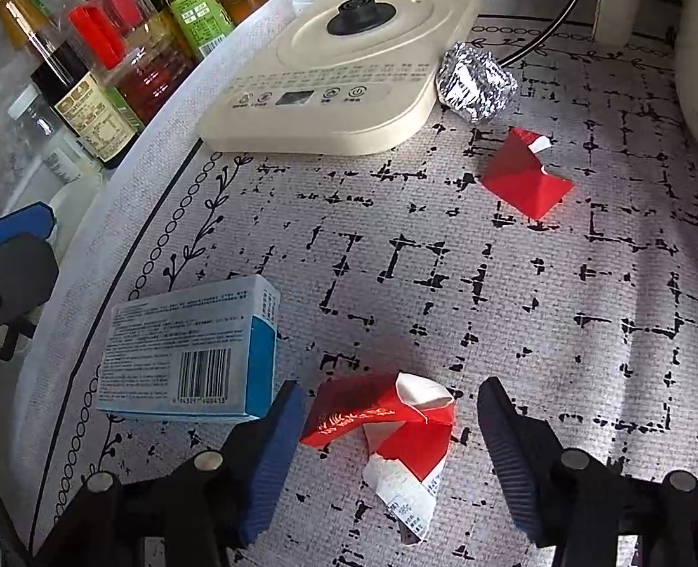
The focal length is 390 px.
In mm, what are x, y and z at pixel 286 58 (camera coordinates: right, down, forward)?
(-52, -173, 263)

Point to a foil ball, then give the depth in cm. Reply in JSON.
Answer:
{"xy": [474, 81], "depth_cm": 17.4}

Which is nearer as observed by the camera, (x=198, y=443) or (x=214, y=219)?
(x=198, y=443)

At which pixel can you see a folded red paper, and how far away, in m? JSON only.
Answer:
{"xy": [528, 181], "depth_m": 0.147}

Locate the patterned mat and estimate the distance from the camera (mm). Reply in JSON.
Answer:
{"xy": [579, 307], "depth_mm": 139}

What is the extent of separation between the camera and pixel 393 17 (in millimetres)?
249

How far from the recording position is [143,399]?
162 mm

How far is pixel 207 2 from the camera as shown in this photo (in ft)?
0.889

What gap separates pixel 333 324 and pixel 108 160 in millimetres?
322

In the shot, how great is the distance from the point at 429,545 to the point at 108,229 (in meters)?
0.280

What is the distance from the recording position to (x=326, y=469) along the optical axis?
5.66 inches

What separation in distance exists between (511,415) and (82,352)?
27.1 centimetres

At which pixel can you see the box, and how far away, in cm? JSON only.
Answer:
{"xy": [193, 351], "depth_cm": 16.4}

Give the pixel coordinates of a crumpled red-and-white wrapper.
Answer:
[389, 421]

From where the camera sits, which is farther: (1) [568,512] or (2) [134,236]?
(2) [134,236]

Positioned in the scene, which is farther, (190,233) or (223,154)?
(223,154)

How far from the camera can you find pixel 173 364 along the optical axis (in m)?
0.164

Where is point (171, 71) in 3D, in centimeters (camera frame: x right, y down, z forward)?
(-16.1, -18.5, 28.3)

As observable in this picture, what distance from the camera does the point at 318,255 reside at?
0.638 ft

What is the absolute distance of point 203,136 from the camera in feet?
0.809

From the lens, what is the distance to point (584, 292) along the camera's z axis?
14.1 cm

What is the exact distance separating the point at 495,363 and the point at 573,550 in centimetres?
9.8
